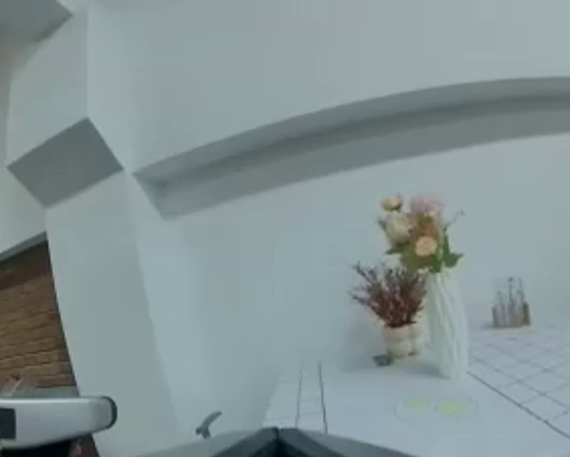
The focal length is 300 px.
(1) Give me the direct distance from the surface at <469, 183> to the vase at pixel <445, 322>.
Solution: Close to 630 mm.
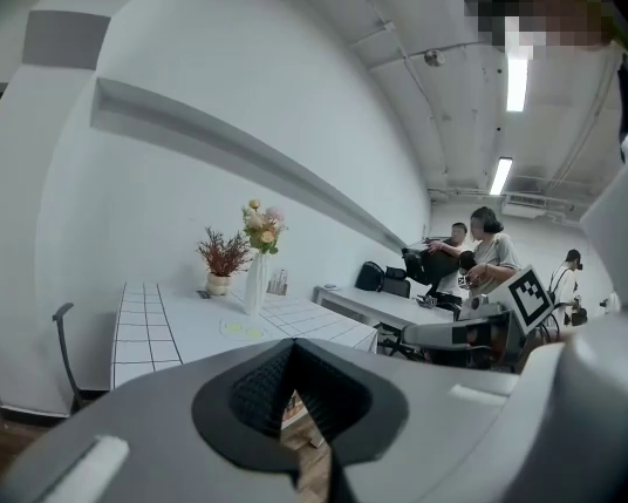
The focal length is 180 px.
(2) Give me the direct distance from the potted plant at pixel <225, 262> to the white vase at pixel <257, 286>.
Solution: Close to 205 mm.
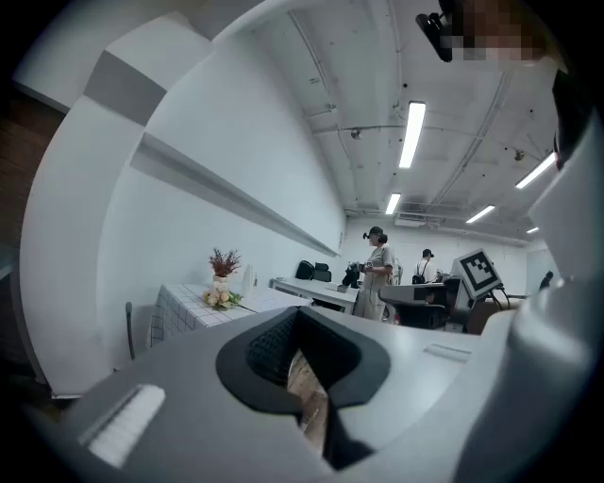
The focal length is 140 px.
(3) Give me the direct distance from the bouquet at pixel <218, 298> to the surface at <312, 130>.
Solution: Close to 2559 mm.
